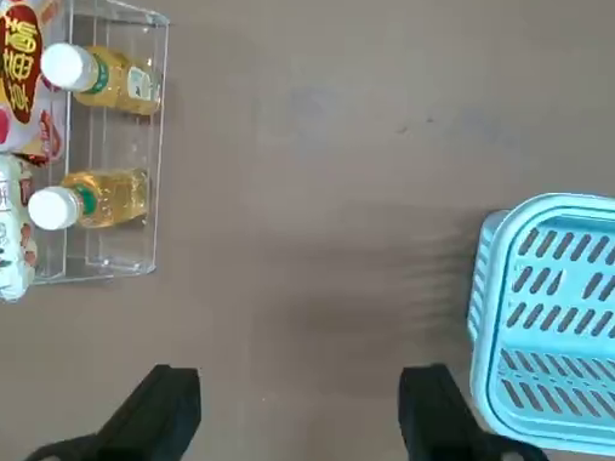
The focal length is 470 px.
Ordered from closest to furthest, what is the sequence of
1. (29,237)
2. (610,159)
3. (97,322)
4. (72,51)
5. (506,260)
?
(506,260) → (72,51) → (29,237) → (610,159) → (97,322)

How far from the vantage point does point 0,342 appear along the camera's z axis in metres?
0.656

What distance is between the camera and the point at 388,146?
22.35 inches

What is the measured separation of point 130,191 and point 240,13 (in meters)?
0.247

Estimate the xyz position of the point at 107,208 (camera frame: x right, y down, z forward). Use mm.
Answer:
(-213, -24, 511)

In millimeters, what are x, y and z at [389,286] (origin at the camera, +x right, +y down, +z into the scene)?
(105, 72, 595)

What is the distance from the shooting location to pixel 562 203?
38.6cm

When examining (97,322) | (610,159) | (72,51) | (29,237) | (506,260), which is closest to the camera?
(506,260)

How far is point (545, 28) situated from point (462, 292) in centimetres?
33.1

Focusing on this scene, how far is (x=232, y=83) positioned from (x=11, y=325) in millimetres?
442

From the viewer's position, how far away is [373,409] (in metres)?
0.622

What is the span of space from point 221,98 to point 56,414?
489mm

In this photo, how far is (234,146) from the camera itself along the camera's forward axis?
585 mm

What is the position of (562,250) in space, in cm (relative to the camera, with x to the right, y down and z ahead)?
(31.6, 2.5, 56.4)

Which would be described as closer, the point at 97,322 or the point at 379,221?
the point at 379,221

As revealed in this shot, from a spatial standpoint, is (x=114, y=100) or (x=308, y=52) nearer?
(x=114, y=100)

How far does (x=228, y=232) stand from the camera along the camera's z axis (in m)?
0.603

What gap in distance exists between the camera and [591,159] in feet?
1.794

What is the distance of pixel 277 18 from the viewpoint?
0.557 metres

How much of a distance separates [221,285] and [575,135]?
0.477 meters

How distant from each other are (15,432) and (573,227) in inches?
31.38

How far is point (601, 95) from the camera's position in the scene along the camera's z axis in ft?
1.753

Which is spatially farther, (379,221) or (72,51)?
(379,221)
